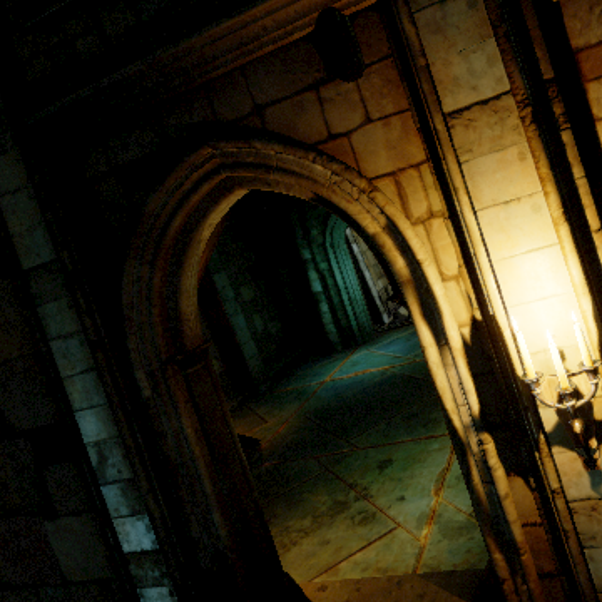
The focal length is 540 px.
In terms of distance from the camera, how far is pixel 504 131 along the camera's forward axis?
9.84 feet

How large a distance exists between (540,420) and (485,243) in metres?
1.19

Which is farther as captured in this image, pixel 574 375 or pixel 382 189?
pixel 382 189

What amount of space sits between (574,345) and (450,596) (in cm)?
257

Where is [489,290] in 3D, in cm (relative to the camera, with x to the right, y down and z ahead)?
(119, -7, 326)

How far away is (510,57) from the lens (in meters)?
2.85

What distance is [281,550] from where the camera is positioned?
24.5 feet

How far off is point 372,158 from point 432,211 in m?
0.56

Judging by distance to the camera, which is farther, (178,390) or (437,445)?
(437,445)

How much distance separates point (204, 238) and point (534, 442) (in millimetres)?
3019

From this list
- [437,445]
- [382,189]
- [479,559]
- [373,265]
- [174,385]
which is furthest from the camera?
[373,265]

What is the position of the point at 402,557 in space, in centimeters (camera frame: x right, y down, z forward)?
(117, 284, 633)

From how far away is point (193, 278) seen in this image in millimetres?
4858

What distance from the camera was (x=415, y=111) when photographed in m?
3.33

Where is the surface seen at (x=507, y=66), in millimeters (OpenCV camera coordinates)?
(1207, -1380, 2870)

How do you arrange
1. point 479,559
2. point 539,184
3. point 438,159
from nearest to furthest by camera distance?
point 539,184 < point 438,159 < point 479,559

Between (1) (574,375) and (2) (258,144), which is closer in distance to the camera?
(1) (574,375)

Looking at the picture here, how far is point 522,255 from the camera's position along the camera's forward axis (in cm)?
315

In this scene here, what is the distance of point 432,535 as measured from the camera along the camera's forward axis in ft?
21.3

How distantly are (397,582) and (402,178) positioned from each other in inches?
142

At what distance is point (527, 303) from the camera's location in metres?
3.21

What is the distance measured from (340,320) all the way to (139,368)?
39.9 feet

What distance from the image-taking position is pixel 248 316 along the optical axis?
16.8 meters
